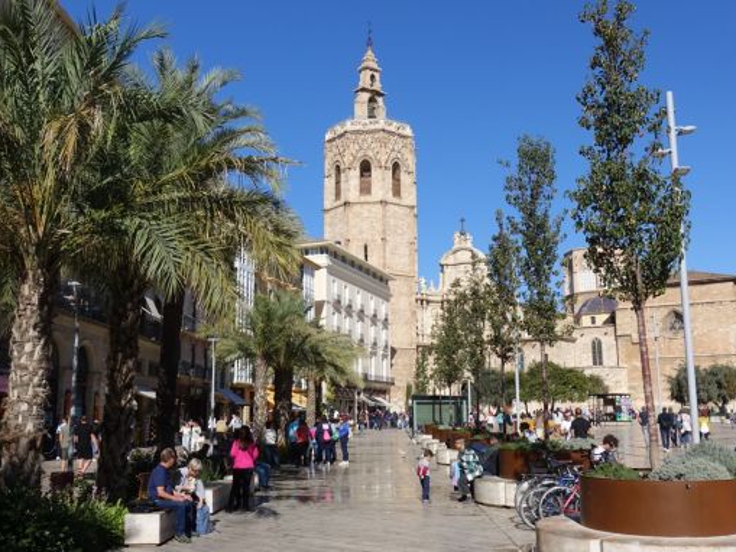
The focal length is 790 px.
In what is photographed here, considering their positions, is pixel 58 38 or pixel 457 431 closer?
pixel 58 38

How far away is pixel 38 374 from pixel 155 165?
16.0ft

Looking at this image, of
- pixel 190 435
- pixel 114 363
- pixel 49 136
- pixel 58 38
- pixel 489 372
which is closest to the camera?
pixel 49 136

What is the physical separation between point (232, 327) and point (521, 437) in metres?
12.3

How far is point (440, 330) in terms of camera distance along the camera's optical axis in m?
43.6

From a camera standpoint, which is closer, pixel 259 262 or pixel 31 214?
pixel 31 214

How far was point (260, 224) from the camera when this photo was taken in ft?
41.3

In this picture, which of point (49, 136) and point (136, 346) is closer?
point (49, 136)

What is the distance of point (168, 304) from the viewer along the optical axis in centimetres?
1545

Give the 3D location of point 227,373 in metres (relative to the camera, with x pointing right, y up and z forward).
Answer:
(-9.14, -6.36, 51.49)

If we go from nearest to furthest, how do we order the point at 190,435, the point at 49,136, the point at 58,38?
the point at 49,136 < the point at 58,38 < the point at 190,435

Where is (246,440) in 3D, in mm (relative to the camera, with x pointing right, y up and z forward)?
(-2239, -3024, 14577)

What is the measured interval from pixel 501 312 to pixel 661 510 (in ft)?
58.9

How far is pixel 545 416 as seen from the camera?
19.1 m

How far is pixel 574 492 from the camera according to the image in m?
11.3

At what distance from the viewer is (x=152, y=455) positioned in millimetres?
16200

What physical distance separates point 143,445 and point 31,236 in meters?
26.7

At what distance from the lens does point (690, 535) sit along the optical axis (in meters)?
7.57

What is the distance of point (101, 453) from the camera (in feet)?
40.0

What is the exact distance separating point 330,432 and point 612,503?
18802mm

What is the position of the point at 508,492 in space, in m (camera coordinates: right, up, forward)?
(2.59, -4.00, 14.74)

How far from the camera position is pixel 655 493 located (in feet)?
25.3

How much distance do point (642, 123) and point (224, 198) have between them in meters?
7.26
